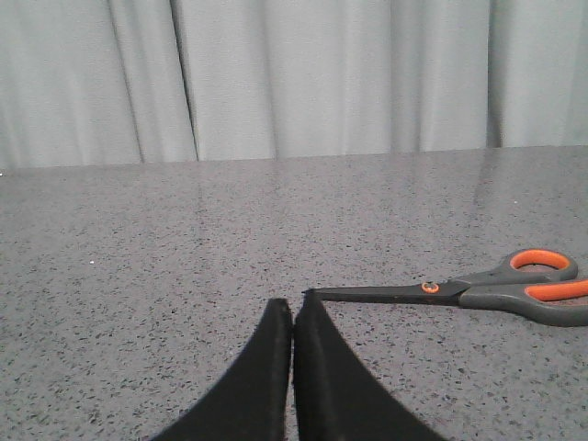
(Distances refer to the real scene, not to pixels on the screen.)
Pixel x=265, y=387 lies at a distance from pixel x=84, y=132 of about 56.5 cm.
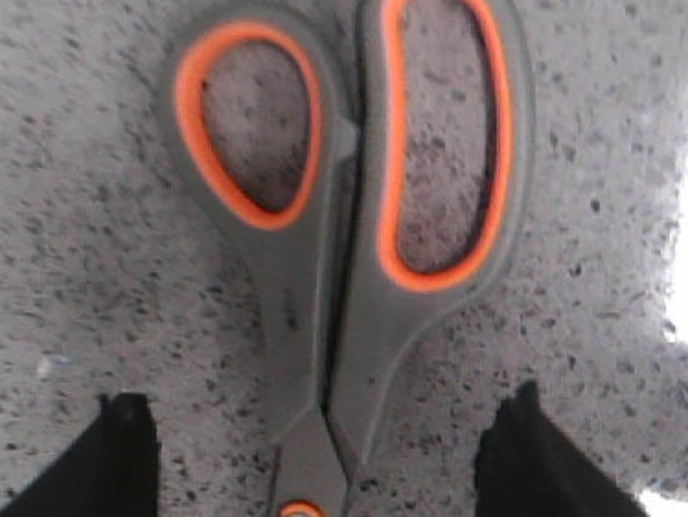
Pixel x=10, y=21 lies at a distance from pixel x=91, y=13 of about 1.9 cm.
